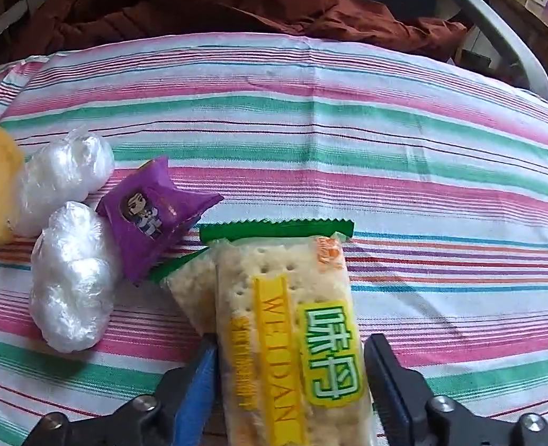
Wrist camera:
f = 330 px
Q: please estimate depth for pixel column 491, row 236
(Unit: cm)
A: 16.9 centimeters
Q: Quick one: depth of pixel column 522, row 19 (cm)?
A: 47.7 centimeters
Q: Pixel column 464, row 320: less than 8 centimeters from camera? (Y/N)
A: N
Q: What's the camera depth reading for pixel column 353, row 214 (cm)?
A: 17.4 centimeters
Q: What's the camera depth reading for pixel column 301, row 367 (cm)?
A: 9.7 centimeters
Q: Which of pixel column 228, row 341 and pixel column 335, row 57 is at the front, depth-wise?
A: Pixel column 228, row 341
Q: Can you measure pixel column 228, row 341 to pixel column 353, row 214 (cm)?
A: 10.2 centimeters
